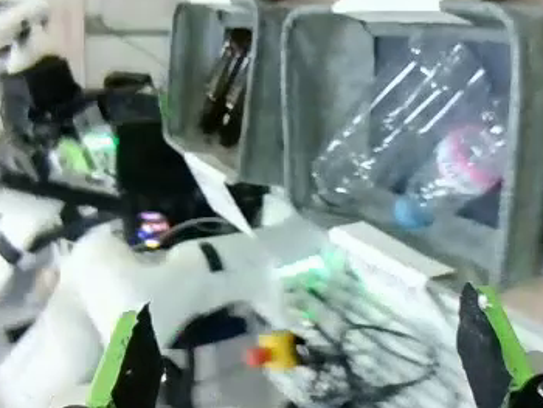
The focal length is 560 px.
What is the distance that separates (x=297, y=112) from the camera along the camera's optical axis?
0.582 m

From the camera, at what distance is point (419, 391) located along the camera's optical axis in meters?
0.789

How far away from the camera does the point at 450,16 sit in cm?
39.4

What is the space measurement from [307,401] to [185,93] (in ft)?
1.972

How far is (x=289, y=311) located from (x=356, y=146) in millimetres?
513

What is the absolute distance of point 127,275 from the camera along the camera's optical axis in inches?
31.90

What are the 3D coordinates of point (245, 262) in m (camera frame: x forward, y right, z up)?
(0.920, -0.042, -0.097)

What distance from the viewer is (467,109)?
430 mm

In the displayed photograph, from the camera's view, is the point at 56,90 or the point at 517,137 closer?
the point at 517,137

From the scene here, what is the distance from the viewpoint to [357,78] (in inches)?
23.19

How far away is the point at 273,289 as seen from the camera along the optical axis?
37.46 inches

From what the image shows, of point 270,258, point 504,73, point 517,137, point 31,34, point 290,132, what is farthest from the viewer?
point 270,258

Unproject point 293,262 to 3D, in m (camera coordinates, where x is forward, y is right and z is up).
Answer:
(0.924, 0.037, -0.097)

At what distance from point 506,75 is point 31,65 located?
0.413m

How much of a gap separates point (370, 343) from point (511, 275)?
0.504m

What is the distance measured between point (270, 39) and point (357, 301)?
17.42 inches

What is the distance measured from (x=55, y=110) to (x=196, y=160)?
27.7cm

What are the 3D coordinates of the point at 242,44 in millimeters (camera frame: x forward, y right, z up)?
(723, -39, 210)

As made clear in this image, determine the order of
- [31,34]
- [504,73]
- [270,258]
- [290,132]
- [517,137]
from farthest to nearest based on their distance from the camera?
1. [270,258]
2. [290,132]
3. [31,34]
4. [504,73]
5. [517,137]

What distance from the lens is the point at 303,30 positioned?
0.555 m

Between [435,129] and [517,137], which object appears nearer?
[517,137]

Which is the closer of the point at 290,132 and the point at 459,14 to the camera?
the point at 459,14

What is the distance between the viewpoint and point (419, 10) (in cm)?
39.0
